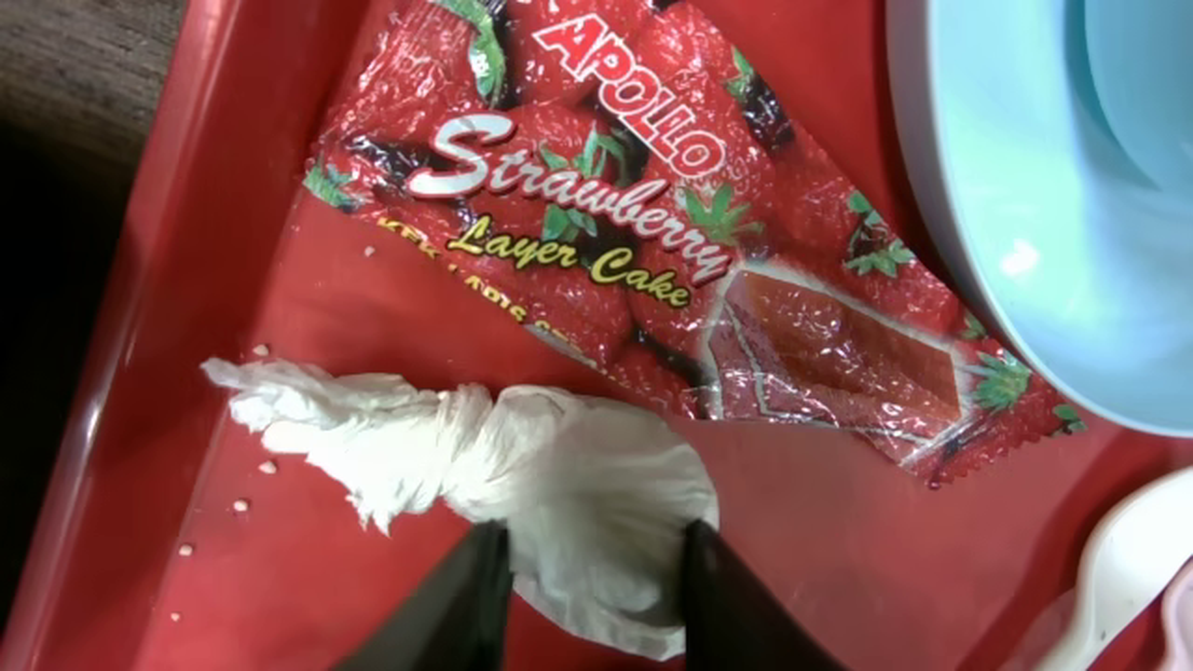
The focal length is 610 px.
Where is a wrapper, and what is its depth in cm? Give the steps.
Position in the image: (562, 138)
Endpoints: (630, 388), (798, 121)
Span in pixels = sqrt((798 - 630)^2 + (388 - 121)^2) = 315 px
Physical span: about 5.1 cm
Distance = focal length * physical span / span in pixels = 610 * 5.1 / 315 = 9.9 cm
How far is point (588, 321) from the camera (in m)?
0.101
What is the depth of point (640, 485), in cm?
9.4
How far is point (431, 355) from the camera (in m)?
0.103
